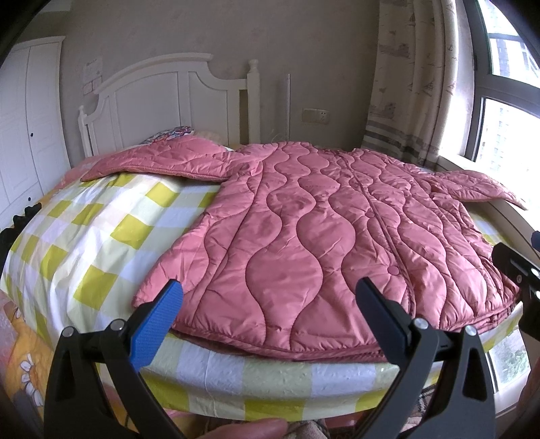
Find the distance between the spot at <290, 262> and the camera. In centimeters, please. Maybe 21.3 centimeters.
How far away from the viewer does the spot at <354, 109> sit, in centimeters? It's 121.7 centimeters away.
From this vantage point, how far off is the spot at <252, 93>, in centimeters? It's roughly 116.4 centimeters from the lens.
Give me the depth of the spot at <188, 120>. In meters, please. Its depth is about 1.255 meters.
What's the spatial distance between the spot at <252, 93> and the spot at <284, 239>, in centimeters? Just about 127.0 centimeters.
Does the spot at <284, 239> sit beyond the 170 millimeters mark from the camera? yes
